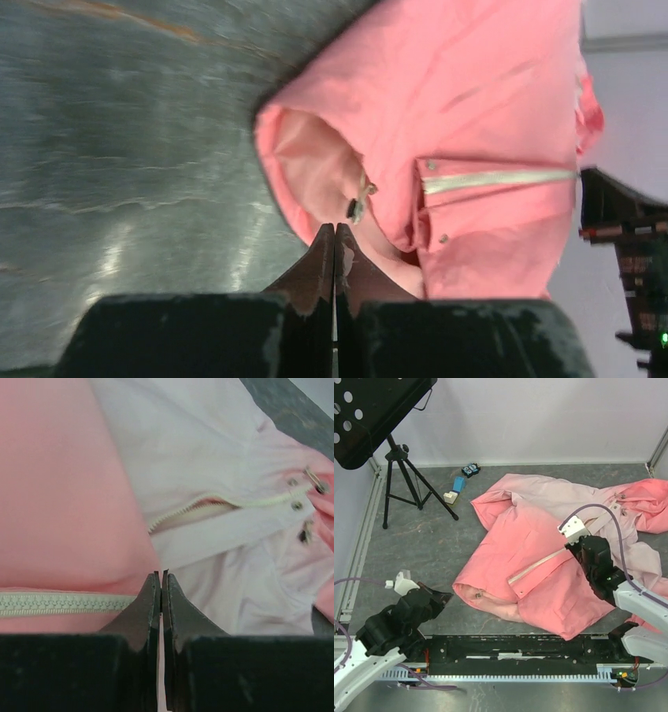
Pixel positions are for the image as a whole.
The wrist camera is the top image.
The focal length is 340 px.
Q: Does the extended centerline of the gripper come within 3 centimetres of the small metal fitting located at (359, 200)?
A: Nope
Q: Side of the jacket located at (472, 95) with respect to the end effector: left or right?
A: right
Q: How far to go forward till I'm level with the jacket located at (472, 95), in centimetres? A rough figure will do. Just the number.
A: 19
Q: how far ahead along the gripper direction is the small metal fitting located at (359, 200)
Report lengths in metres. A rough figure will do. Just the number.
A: 0.07
